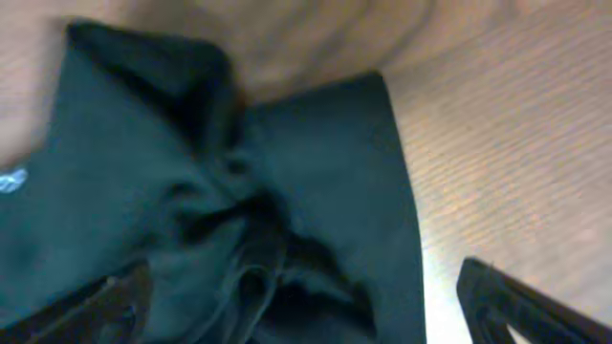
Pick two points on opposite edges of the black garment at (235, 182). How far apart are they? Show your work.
Physical size ≈ 20.8 cm
Endpoints: (26, 181), (408, 184)
Size in the image = √((408 − 26)² + (184 − 181)²) = 382 px
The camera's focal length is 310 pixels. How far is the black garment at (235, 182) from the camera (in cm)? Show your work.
Depth = focal length × physical size / size in the image = 310 × 20.8 / 382 = 16.9 cm
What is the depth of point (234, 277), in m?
0.170
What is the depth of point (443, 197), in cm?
16.5
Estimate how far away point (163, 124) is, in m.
0.148
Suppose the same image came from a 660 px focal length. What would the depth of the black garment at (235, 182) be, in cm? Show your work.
Depth = focal length × physical size / size in the image = 660 × 20.8 / 382 = 35.9 cm
